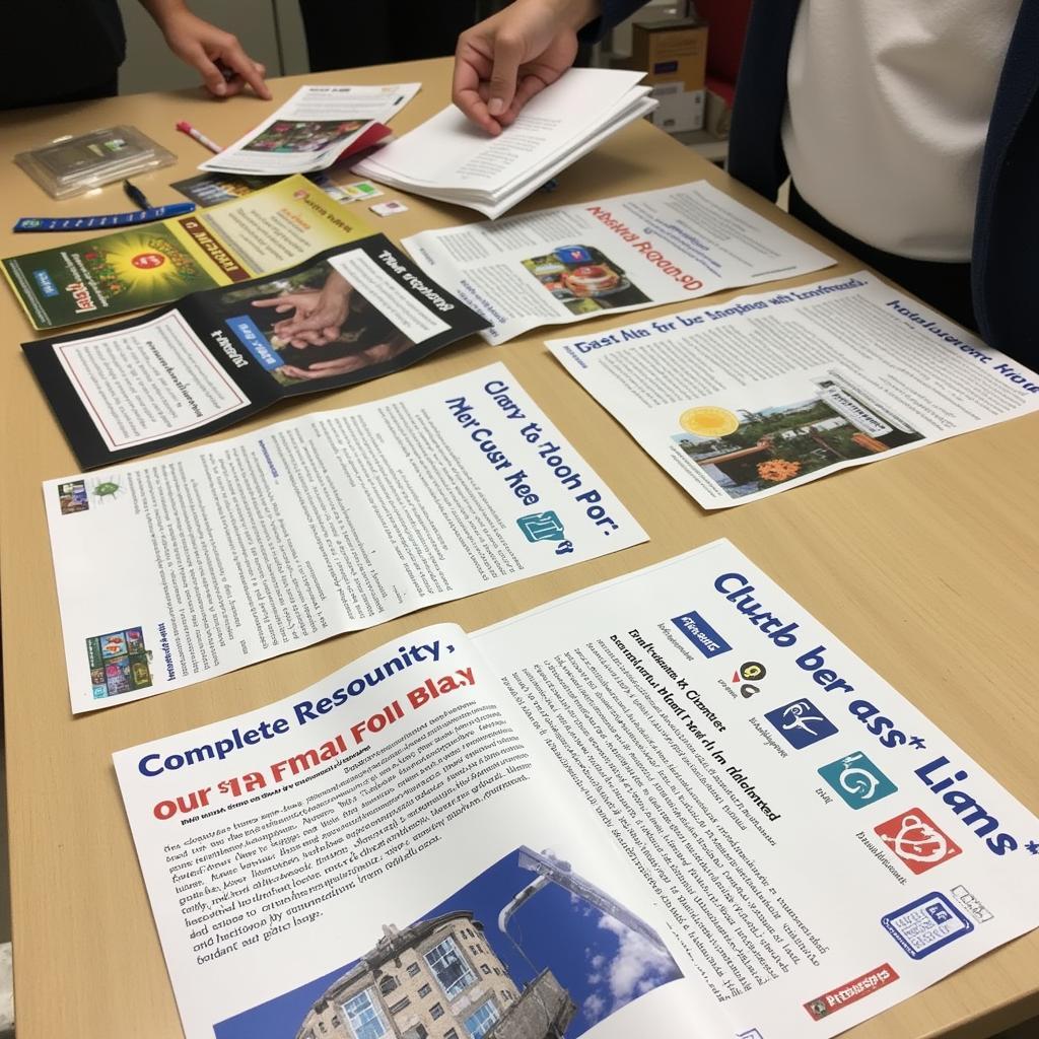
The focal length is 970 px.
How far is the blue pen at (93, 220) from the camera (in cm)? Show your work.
Edge pixels: (13, 228), (194, 211)
Real size parallel to the image plane ≈ 19.5 cm
Apparent size = √((194 − 13)² + (228 − 211)²) = 182 px
Depth = focal length × real size / apparent size = 970 × 19.5 / 182 = 103.9 cm
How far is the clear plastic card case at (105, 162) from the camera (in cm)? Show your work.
Edge pixels: (14, 160), (176, 157)
Real size parallel to the image plane ≈ 19.3 cm
Apparent size = √((176 − 14)² + (160 − 157)²) = 162 px
Depth = focal length × real size / apparent size = 970 × 19.3 / 162 = 115.6 cm
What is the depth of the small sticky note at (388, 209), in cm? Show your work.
Edge pixels: (371, 212), (406, 205)
Real size parallel to the image plane ≈ 4.0 cm
Apparent size = √((406 − 371)² + (212 − 205)²) = 36 px
Depth = focal length × real size / apparent size = 970 × 4.0 / 36 = 107.8 cm
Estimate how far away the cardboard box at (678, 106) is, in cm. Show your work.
Edge pixels: (650, 115), (704, 115)
Real size parallel to the image plane ≈ 13.9 cm
Apparent size = 704 − 650 = 54 px
Depth = focal length × real size / apparent size = 970 × 13.9 / 54 = 249.7 cm
